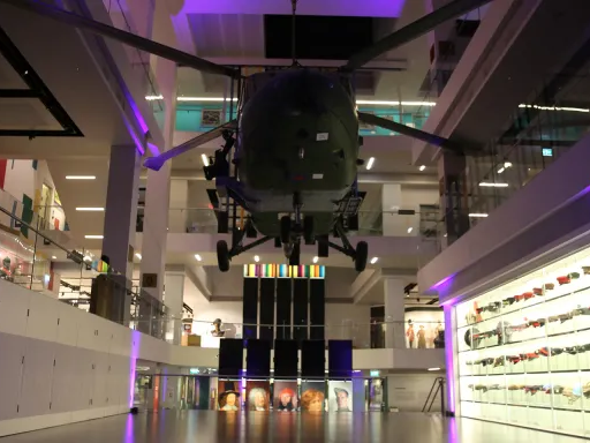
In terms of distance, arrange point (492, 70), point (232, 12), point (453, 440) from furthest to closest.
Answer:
point (232, 12) → point (492, 70) → point (453, 440)

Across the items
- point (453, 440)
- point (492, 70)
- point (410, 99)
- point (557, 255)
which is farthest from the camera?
point (410, 99)

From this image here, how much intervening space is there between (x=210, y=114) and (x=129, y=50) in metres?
7.67

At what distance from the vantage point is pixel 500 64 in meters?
9.25

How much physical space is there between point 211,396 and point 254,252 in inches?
219

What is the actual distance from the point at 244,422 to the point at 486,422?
14.4 ft

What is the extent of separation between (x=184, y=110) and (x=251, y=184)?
14.5 m

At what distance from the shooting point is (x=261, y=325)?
18.3 metres

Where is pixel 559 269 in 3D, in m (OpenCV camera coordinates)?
(3.94, 0.71, 8.59)

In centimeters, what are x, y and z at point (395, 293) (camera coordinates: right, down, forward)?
(374, 267, 2140)

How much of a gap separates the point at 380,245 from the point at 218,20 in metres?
8.92

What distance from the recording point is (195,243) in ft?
63.6

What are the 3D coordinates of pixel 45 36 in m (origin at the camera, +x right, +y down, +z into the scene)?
(-3.86, -2.86, 8.89)

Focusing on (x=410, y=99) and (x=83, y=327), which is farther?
(x=410, y=99)

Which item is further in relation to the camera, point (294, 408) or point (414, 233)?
point (414, 233)

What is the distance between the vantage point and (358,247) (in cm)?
852

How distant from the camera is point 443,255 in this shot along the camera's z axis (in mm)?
12081

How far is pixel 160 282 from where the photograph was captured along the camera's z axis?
16.4 m

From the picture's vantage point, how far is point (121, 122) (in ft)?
40.5

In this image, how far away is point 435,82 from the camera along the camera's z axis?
13.3m

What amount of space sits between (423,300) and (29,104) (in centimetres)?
2747

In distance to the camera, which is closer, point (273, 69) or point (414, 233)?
point (273, 69)

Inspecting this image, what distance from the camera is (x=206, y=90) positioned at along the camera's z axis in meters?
22.2
